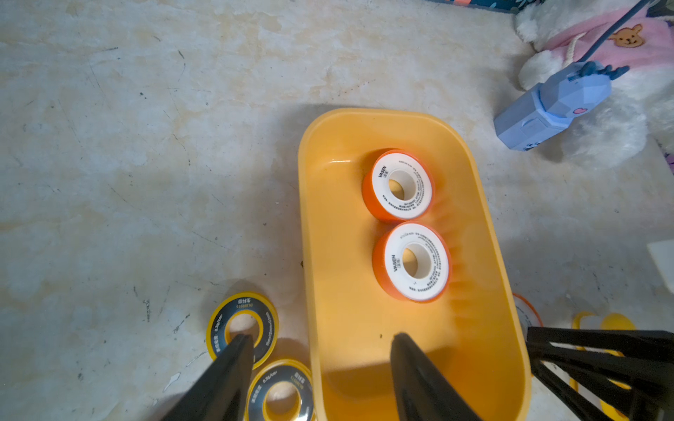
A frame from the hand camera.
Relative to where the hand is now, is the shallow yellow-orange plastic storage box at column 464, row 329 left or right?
Right, judging by the image.

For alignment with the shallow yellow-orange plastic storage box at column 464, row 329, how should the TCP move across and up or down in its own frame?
It's 12.5 centimeters to the right and 10.0 centimeters down.

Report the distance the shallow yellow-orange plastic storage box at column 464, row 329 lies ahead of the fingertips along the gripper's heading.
Estimated 8.3 centimeters.

